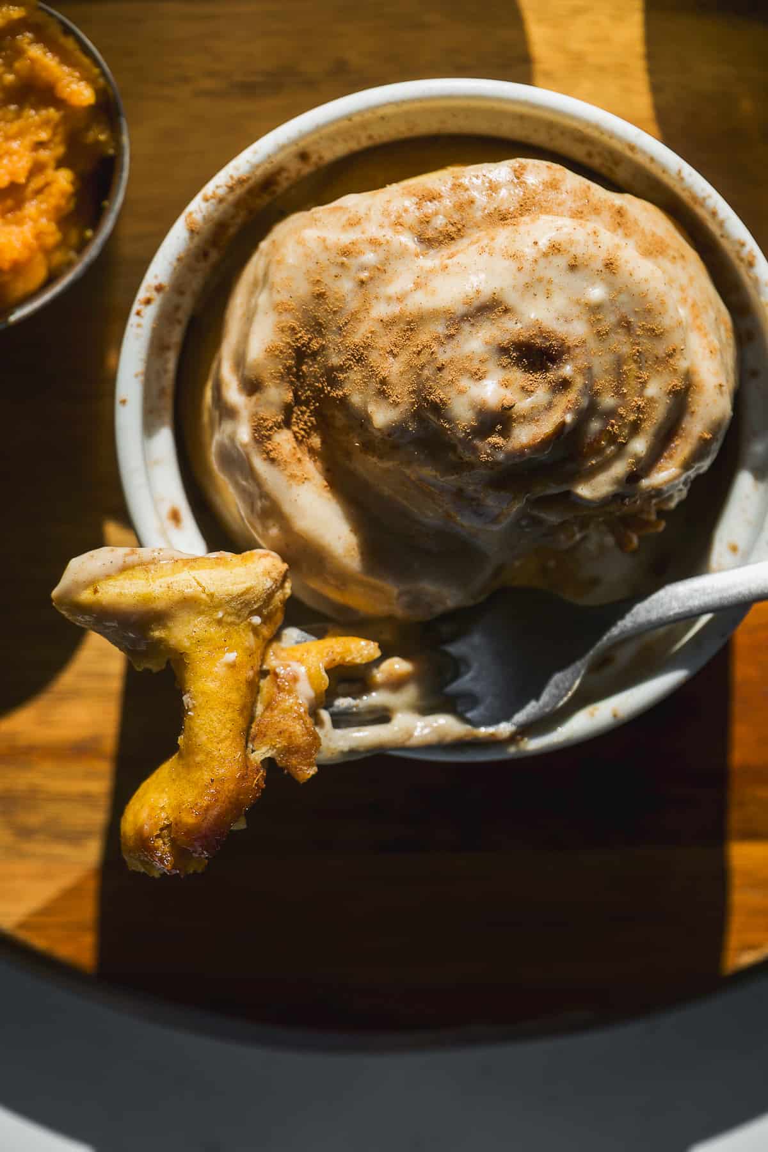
From this vantage point, how far off is the glazed cinnamon roll? Answer in metres. Roughly is fine. Tell me briefly. Approximately 0.26 meters.
What depth would a depth sensor at the camera report for the point at (736, 458)? Answer in metres. Roughly is fine. Tell me briefly. About 0.30 meters.
How far is the glazed cinnamon roll at (463, 381) located from the point at (36, 711)? Answer in metres. Roughly is fine. Tell me briefly. About 0.13 meters.
How far is the point at (36, 711) from where the picture was taken? Answer in metres. Roughly is fine. Tell me briefly. Estimated at 0.34 meters.
Calculate the distance from the point at (736, 458) to the point at (544, 432). Answer in metres. Roughly is fine. Tell me briefly. Close to 0.05 meters.
What's the range from the camera to the point at (513, 744)? Answer in metres. Roughly is fine. Tell me briefly. Roughly 0.30 meters.
